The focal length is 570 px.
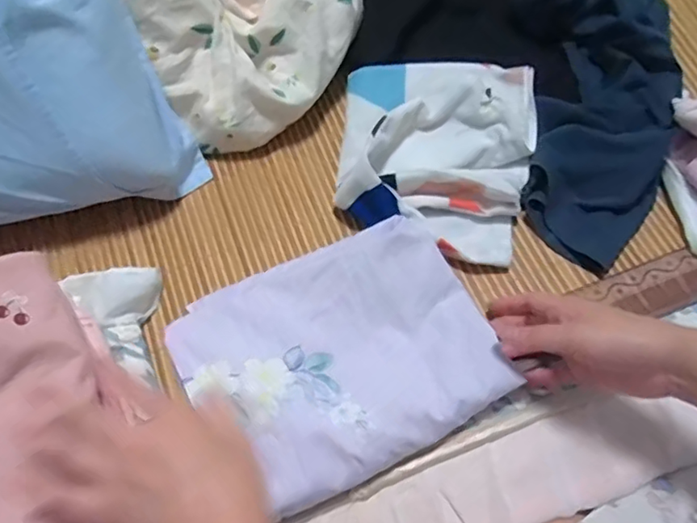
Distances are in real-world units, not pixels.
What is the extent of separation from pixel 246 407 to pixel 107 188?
0.848 ft

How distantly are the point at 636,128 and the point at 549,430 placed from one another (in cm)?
30.4

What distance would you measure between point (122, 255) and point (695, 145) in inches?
23.06

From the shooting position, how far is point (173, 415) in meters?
0.346

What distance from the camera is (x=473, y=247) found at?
1.823 ft

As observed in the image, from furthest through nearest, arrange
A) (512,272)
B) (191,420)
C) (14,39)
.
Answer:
(512,272) → (14,39) → (191,420)

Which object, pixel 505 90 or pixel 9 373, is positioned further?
pixel 505 90

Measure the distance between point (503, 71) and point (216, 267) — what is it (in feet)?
1.192

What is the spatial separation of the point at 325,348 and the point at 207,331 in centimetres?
10.5

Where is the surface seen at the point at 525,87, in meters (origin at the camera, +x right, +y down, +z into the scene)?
(0.184, -0.179, 0.597)

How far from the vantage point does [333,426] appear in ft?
1.473

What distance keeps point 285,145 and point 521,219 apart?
264 mm

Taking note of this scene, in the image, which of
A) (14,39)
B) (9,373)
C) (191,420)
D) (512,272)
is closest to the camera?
(191,420)

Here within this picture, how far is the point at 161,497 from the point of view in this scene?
1.025 ft

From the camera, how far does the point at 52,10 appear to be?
0.475 metres

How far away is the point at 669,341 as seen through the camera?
385 mm

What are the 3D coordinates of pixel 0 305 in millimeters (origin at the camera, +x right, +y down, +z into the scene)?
(-255, 33, 415)

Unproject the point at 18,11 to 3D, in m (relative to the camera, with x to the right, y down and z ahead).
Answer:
(-0.266, -0.200, 0.468)

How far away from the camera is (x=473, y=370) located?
475 millimetres

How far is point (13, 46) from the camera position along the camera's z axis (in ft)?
1.553

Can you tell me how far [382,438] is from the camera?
1.468 feet

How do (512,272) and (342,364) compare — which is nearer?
(342,364)
